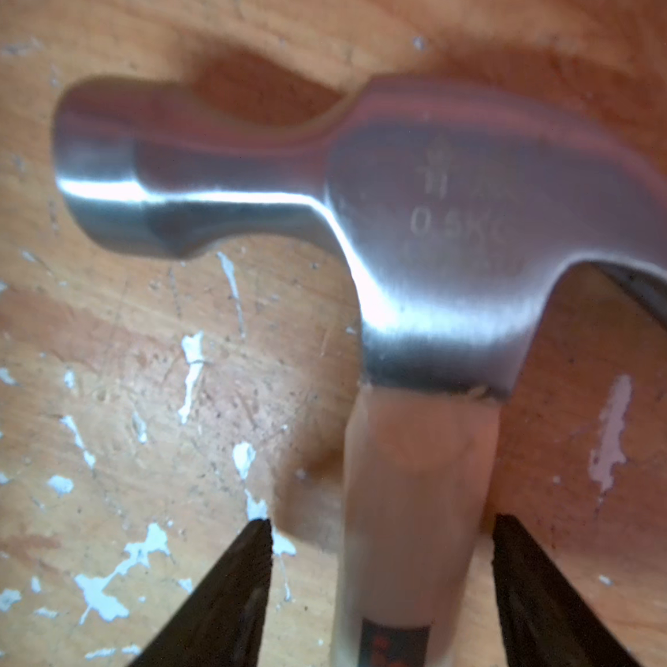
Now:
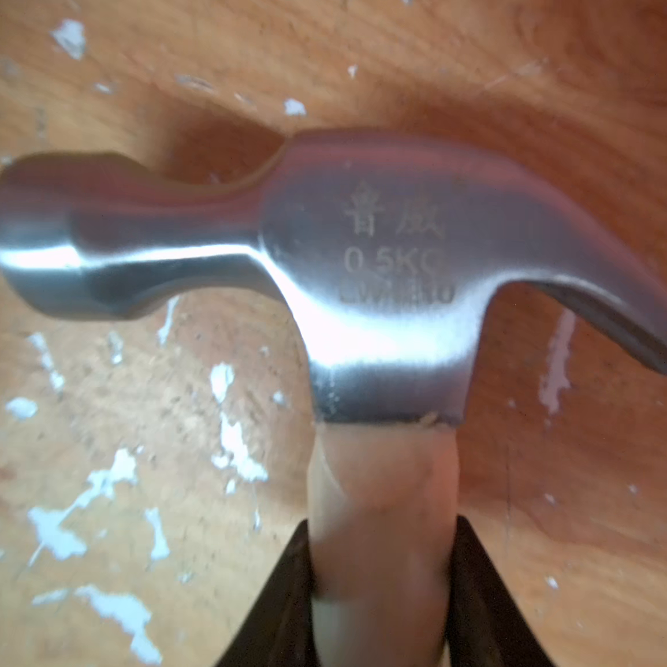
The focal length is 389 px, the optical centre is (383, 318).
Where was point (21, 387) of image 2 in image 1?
[58, 465]
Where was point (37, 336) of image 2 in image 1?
[68, 419]
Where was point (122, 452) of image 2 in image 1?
[154, 526]
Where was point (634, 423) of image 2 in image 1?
out of view
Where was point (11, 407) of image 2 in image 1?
[51, 483]
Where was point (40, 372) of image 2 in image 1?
[73, 451]
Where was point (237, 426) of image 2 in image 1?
[261, 502]
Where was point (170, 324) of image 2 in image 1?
[189, 403]
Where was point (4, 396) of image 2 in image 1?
[44, 473]
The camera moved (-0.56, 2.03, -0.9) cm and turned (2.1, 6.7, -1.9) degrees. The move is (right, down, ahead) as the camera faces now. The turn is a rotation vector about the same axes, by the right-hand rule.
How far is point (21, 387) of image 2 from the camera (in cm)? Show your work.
In image 1: (58, 465)
Lens distortion: small, but non-square pixels can throw off triangulation
Depth by eye ~ 9.9 cm
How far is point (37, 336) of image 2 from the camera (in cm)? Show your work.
In image 1: (68, 419)
Lens distortion: small
Corrected for the turn = (68, 419) rotated by (-2.1, -6.7, 1.9) degrees = (-24, 434)
Disparity in y = 434 - 336 = 98 px
Pixels from centre = 434 - 318 = 116 px
Depth = (focal length * move down - pixels from centre * move ahead) / disparity = (389 * 2.03 - 116 * (-0.9)) / 98 = (789.67 - (-104.4)) / 98 = 894.07 / 98 = 9.1 cm
